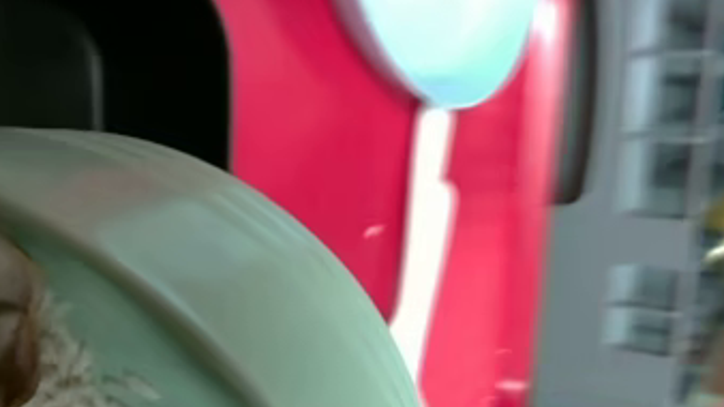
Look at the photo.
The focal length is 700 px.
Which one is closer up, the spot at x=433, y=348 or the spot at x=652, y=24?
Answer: spot at x=433, y=348
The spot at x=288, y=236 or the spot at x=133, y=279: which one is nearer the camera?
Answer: spot at x=133, y=279
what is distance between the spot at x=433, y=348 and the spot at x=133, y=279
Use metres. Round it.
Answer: 0.31
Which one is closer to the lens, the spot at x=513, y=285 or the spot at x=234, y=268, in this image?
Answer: spot at x=234, y=268
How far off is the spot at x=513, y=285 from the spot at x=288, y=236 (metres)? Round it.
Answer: 0.35
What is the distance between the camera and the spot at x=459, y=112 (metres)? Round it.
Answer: 0.36
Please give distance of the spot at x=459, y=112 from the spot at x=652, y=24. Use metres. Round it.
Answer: 0.16
